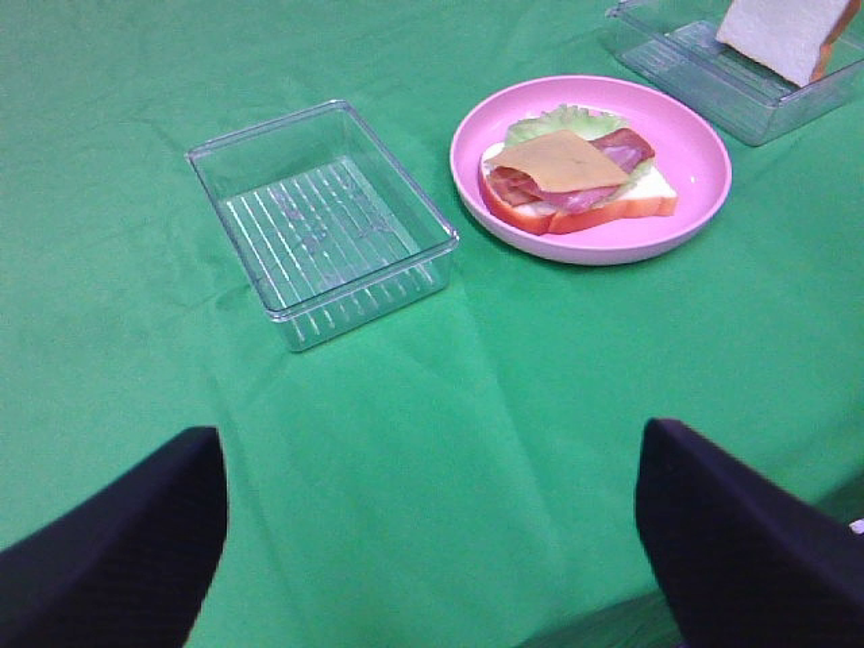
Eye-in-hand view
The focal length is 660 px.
(1) Advance the TCP 30 cm along its approach direction: would it remain short of the cheese seen at (x=559, y=161)? Answer in JSON.
Solution: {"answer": true}
(2) In which direction and by how much should the end effector translate sideways to align with the cheese seen at (x=559, y=161), in cm? A rough figure will do. Answer in JSON. Use signs: + is right.
Solution: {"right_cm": 10}
